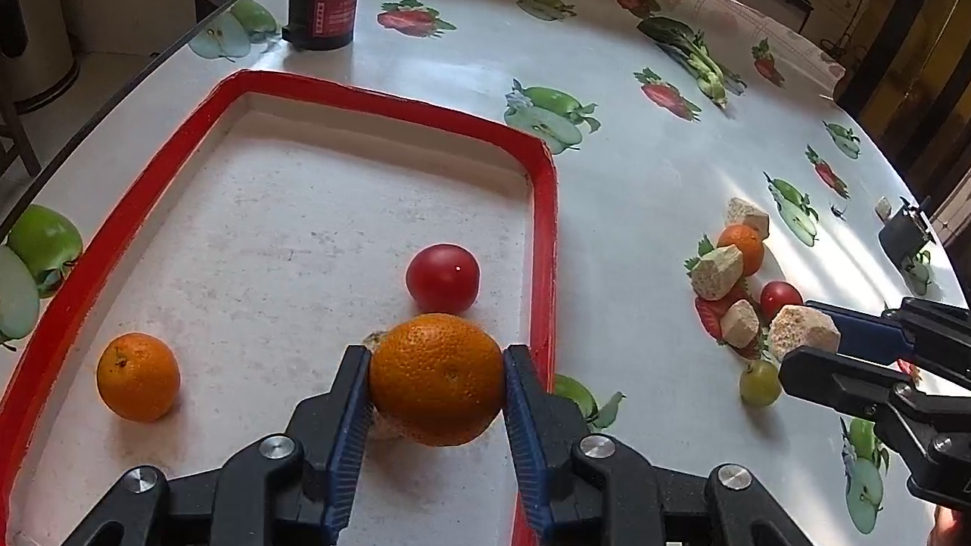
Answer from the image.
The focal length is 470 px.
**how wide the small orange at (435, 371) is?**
I'd put it at 3.3 centimeters.

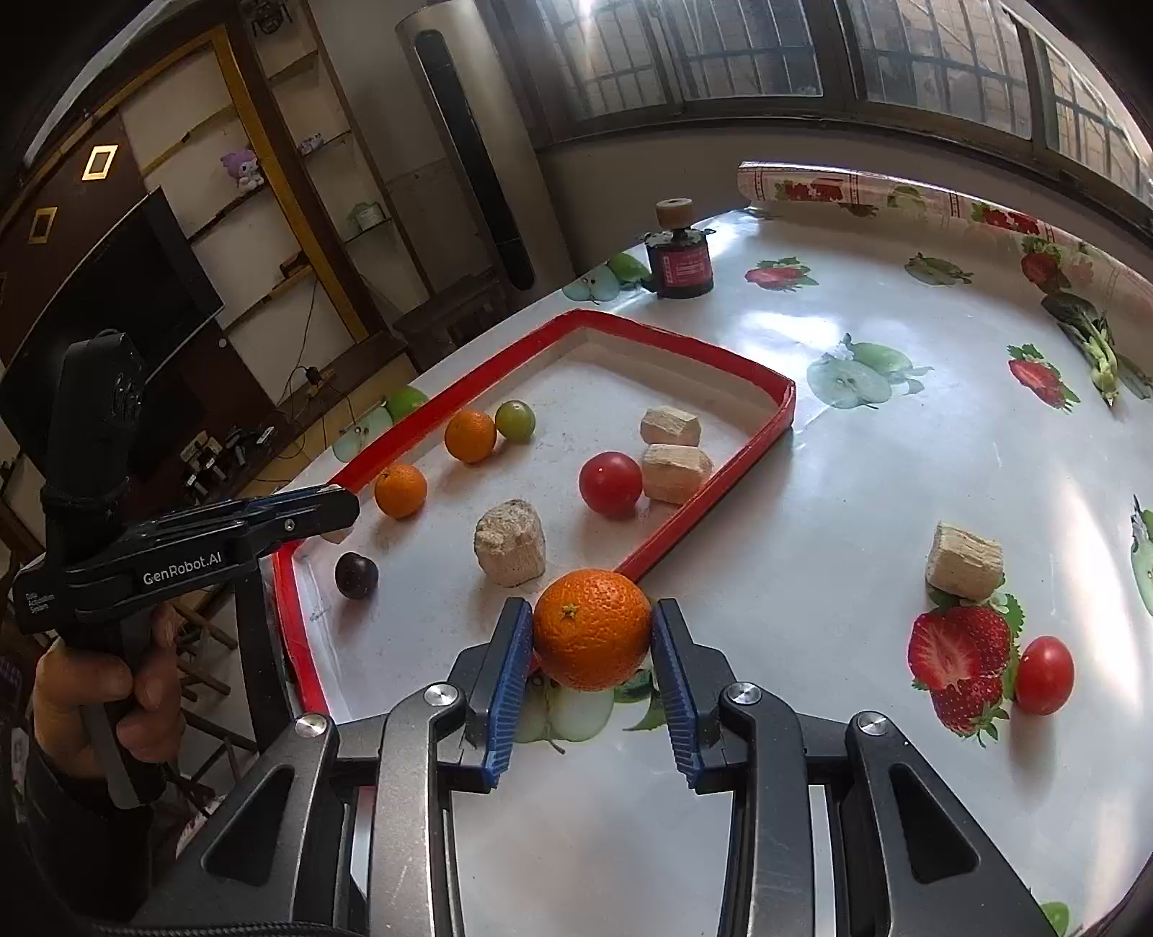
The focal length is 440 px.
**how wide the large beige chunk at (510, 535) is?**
I'd put it at 3.3 centimeters.

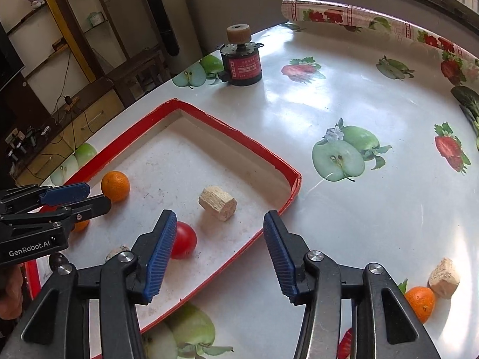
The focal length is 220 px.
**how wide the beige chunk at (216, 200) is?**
I'd put it at 2.2 centimeters.

